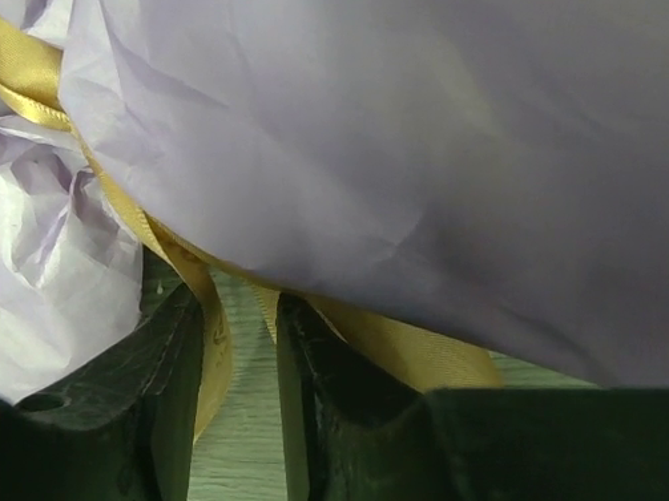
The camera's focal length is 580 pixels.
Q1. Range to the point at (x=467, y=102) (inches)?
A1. 3.4 inches

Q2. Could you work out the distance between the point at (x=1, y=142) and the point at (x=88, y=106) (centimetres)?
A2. 3.5 centimetres

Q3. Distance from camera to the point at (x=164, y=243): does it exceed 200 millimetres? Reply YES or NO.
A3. NO

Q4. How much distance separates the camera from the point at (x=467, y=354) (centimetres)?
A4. 15.0 centimetres

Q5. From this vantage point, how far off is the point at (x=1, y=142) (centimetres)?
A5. 12.2 centimetres

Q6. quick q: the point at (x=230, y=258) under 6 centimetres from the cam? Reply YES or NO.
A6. NO

